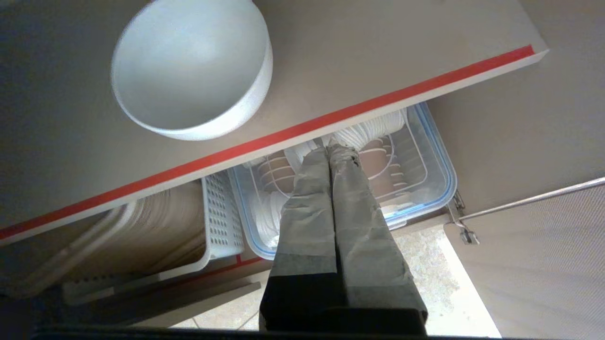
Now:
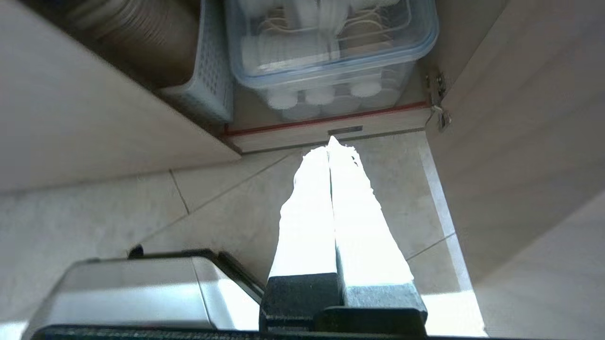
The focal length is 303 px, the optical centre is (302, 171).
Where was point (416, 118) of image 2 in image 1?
[433, 223]
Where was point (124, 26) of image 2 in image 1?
[130, 232]
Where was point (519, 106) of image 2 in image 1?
[577, 292]
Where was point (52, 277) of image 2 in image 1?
out of view
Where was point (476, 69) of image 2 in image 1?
[508, 225]
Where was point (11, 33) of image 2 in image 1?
out of view
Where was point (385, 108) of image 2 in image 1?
hidden
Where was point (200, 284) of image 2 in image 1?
out of view
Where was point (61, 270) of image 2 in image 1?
out of view
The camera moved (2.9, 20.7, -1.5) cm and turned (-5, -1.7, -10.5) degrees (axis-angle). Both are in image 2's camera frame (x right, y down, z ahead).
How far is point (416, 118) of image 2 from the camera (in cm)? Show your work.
Match in image 1: (433, 223)
Lens distortion: small
Without the rotation = (433, 223) rotated by (5, 1.7, 10.5) degrees = (432, 220)
Parallax in y = 220 − 118 = 102 px
Pixels from centre = 220 − 171 = 49 px
Depth = (focal length × move down − pixels from centre × move ahead) / parallax = (303 × 20.7 − 49 × (-1.5)) / 102 = (6272.1 − (-73.5)) / 102 = 6345.6 / 102 = 62.2 cm
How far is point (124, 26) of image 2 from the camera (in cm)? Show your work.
Match in image 1: (130, 232)
Lens distortion: small
Without the rotation = (130, 232) rotated by (5, 1.7, 10.5) degrees = (138, 174)
Parallax in y = 174 − 26 = 148 px
Pixels from centre = 174 − 171 = 3 px
Depth = (focal length × move down − pixels from centre × move ahead) / parallax = (303 × 20.7 − 3 × (-1.5)) / 148 = (6272.1 − (-4.5)) / 148 = 6276.6 / 148 = 42.4 cm
